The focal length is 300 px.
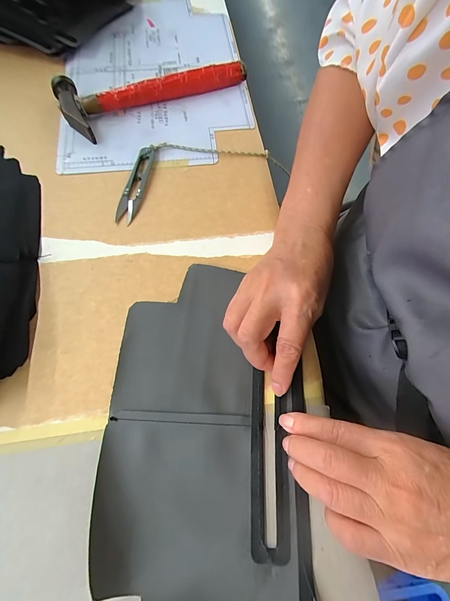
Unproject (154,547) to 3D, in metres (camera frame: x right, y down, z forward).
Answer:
(-0.052, 0.182, 0.218)

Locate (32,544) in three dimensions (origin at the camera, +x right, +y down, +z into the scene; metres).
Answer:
(-0.140, 0.178, 0.217)

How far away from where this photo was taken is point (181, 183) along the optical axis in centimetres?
34.7

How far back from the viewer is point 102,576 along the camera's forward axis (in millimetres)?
208

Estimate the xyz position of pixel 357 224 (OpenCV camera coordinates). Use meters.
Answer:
(0.137, -0.078, 0.306)

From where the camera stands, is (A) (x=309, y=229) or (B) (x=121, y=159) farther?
(B) (x=121, y=159)

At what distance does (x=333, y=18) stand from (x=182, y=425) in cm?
41.0

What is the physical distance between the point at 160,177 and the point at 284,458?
0.318 m

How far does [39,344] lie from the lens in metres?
0.273

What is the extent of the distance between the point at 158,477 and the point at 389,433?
0.574ft

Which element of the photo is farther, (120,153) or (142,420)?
(120,153)

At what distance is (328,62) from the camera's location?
0.953ft

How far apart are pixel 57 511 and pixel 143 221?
0.268 meters

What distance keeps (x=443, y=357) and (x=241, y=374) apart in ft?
0.493

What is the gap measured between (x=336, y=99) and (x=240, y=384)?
0.281m

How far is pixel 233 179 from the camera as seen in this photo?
0.351 meters

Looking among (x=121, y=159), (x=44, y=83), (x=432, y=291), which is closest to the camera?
(x=432, y=291)

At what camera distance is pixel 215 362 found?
0.269 metres

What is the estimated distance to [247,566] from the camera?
0.699 feet

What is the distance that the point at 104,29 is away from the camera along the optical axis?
17.54 inches

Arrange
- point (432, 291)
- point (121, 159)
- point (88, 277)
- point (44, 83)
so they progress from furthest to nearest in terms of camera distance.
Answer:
1. point (44, 83)
2. point (121, 159)
3. point (88, 277)
4. point (432, 291)

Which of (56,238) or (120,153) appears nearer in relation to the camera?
(56,238)

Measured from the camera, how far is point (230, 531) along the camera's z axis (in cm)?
22.2
